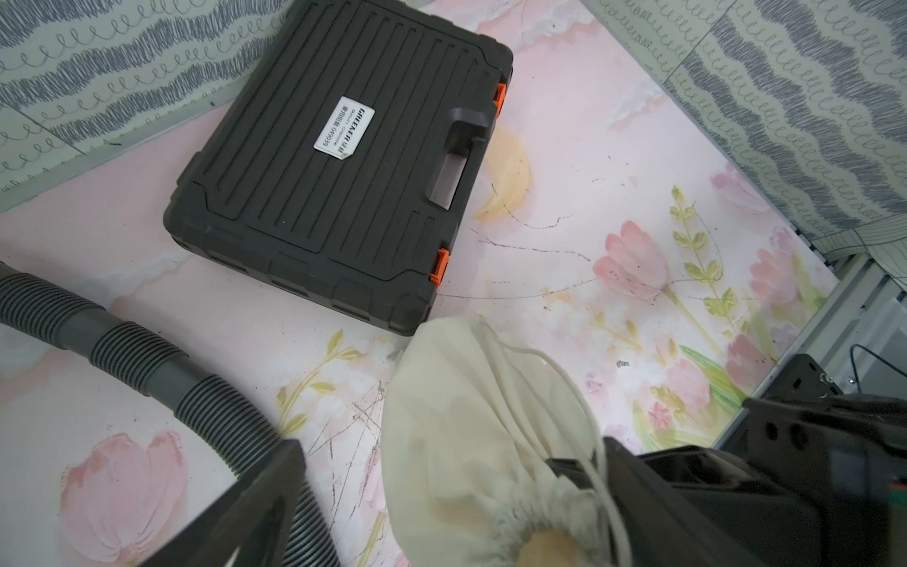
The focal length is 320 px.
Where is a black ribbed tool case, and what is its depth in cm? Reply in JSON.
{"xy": [373, 83], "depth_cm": 36.8}
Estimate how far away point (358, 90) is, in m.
0.363
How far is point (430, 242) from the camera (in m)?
0.328
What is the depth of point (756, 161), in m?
0.540
